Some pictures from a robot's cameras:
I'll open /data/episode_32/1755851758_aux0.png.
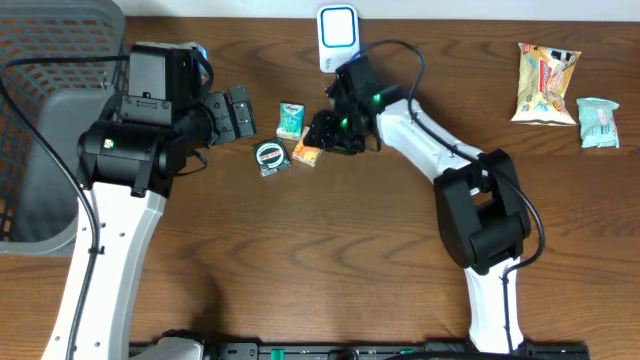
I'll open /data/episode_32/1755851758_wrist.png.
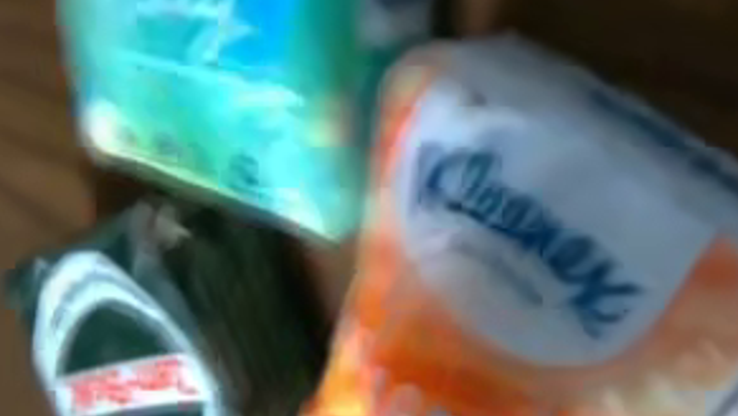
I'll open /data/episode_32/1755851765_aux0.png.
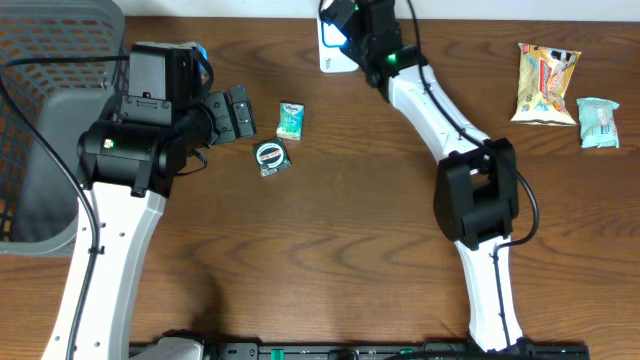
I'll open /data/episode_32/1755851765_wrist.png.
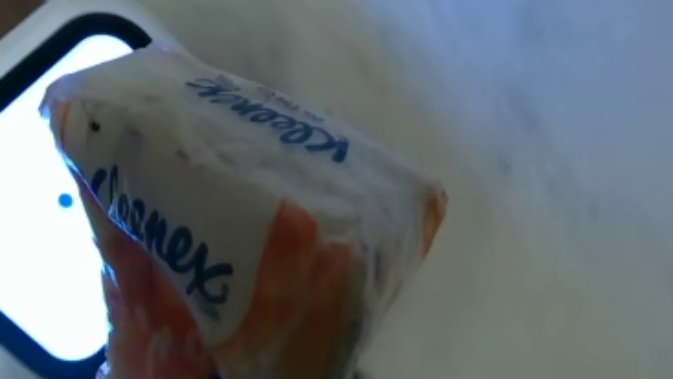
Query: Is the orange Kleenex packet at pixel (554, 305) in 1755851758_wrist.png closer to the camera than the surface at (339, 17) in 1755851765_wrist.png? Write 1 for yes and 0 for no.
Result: 1
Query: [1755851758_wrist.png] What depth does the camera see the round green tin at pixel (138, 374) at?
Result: 16.3cm.
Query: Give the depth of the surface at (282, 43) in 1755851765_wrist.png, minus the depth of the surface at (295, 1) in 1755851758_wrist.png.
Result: 10.7cm.
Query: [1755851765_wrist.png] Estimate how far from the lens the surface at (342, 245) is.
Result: 6.2cm.
